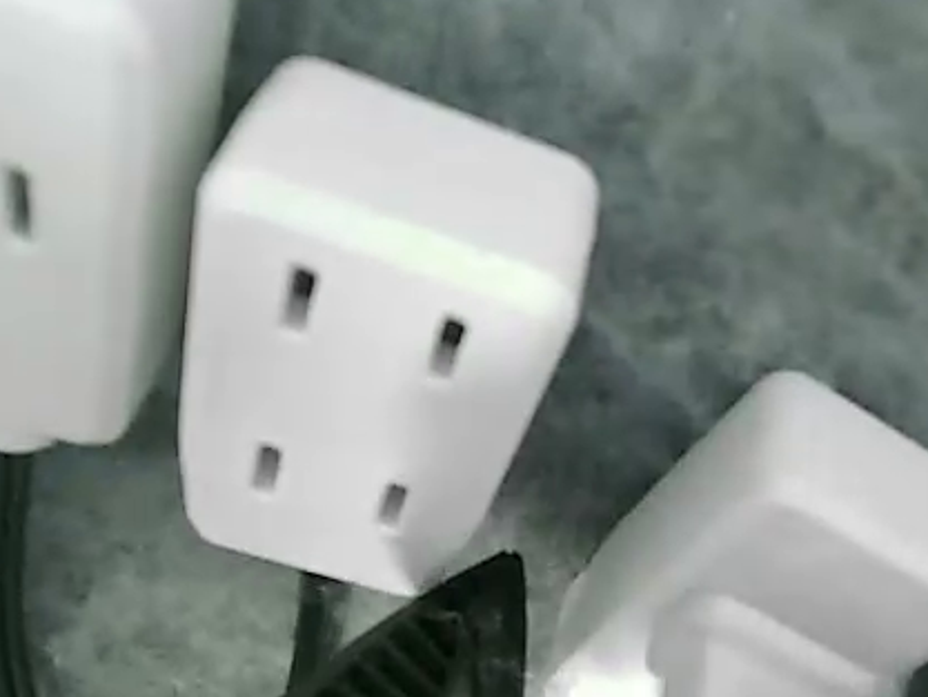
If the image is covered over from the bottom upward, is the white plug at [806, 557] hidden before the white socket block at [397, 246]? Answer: yes
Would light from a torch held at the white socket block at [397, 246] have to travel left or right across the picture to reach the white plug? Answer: right
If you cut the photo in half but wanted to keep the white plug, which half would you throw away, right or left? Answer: left
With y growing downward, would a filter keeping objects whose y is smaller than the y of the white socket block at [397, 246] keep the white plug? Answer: no
